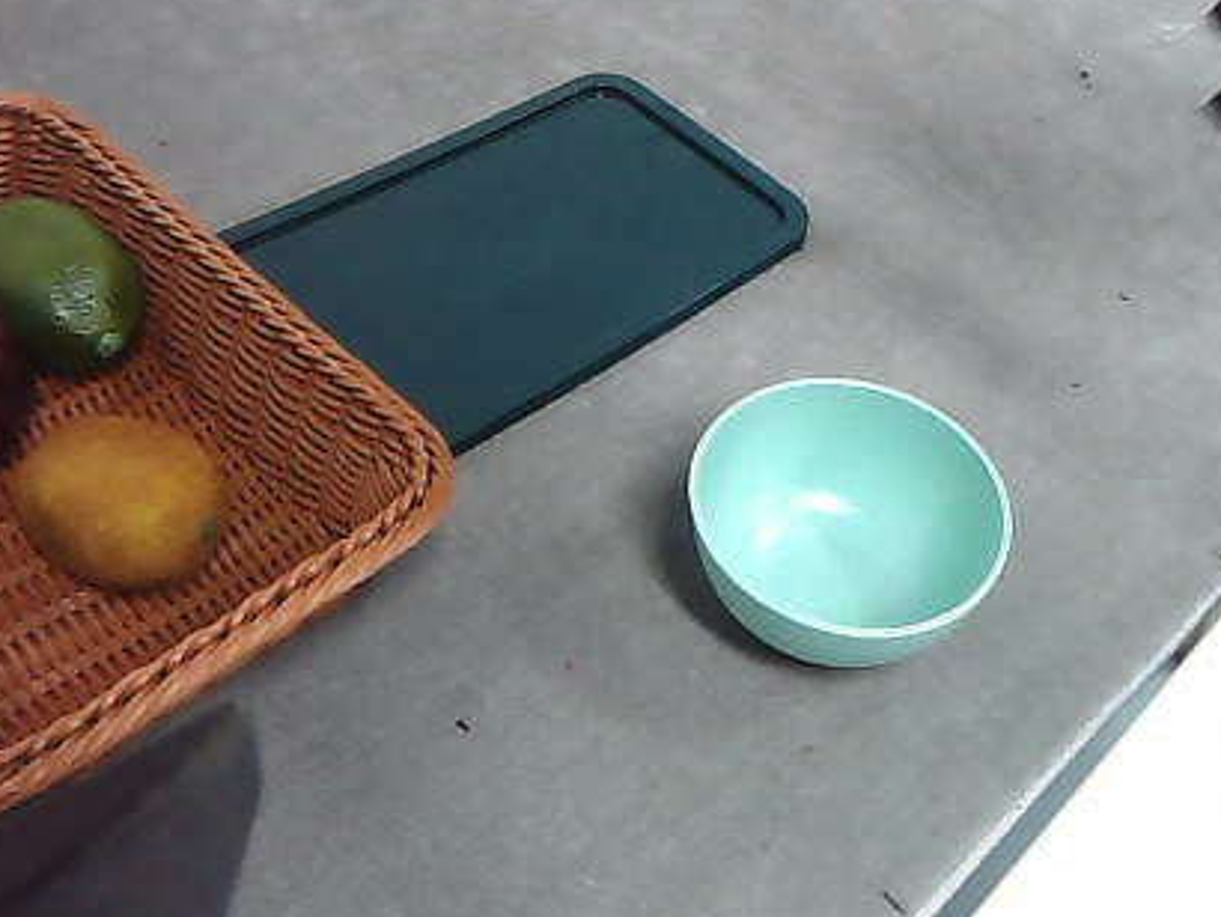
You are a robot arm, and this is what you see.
gripper opening for the yellow-brown fruit: 68 mm
the green fruit depth from viewpoint: 500 mm
distant one of the dark green tray, the wicker basket: the dark green tray
